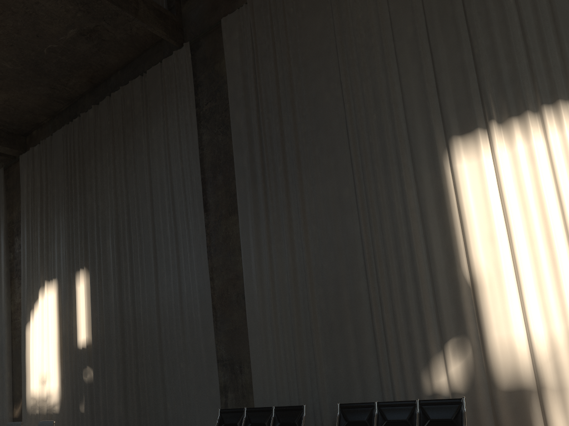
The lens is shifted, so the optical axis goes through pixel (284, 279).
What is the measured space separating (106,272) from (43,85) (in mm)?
5425

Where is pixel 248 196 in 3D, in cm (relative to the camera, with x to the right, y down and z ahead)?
(-69, -159, 937)

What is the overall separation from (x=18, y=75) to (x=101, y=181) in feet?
11.3

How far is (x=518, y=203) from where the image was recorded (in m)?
6.54

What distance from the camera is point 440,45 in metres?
7.30

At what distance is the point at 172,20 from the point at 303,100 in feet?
14.5

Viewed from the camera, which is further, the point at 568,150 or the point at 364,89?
the point at 364,89

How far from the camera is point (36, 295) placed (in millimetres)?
13903

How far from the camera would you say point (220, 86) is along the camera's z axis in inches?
406

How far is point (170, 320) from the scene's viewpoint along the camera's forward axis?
1041 centimetres

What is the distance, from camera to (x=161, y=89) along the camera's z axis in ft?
36.9

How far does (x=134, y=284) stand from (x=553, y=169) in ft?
28.7

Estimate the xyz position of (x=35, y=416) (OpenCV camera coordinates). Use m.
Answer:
(-6.87, 3.81, 13.46)

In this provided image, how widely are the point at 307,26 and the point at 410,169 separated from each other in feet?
11.6

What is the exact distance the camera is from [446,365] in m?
6.88

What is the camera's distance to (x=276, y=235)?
8878 mm

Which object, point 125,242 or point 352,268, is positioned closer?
point 352,268

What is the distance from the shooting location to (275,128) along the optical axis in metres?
9.06

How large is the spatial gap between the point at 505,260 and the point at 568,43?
9.44 feet

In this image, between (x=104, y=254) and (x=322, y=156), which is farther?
(x=104, y=254)

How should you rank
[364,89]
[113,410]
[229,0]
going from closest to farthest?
1. [364,89]
2. [229,0]
3. [113,410]

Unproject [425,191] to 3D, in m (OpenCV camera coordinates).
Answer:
(2.09, -1.30, 7.25)

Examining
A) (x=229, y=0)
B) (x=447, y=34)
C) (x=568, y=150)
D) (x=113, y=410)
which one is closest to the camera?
(x=568, y=150)
